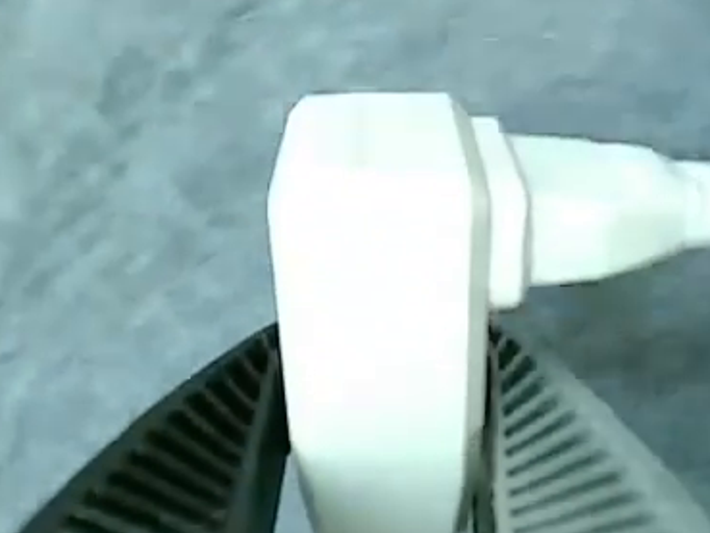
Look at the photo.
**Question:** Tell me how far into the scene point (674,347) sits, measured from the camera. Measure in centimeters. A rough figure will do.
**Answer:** 17 centimeters

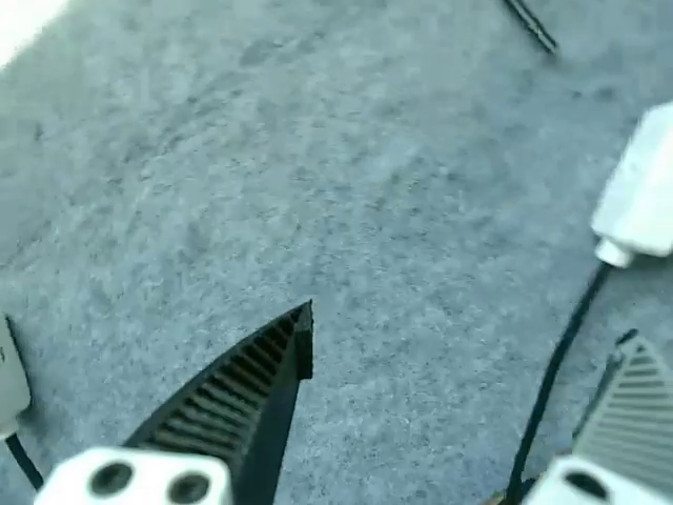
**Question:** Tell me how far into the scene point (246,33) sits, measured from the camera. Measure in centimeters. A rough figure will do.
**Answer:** 19 centimeters

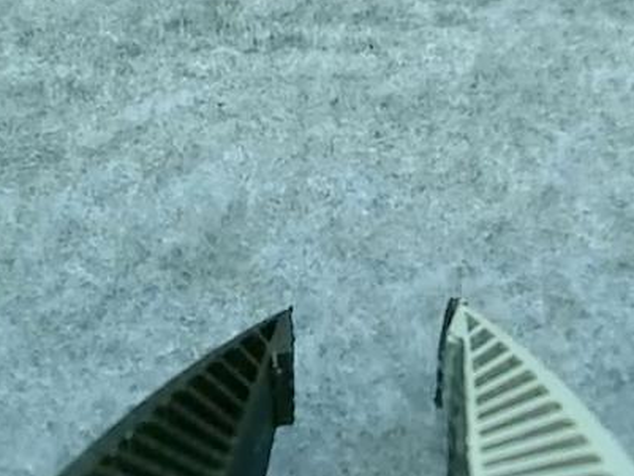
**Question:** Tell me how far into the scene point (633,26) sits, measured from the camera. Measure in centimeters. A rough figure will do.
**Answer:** 13 centimeters

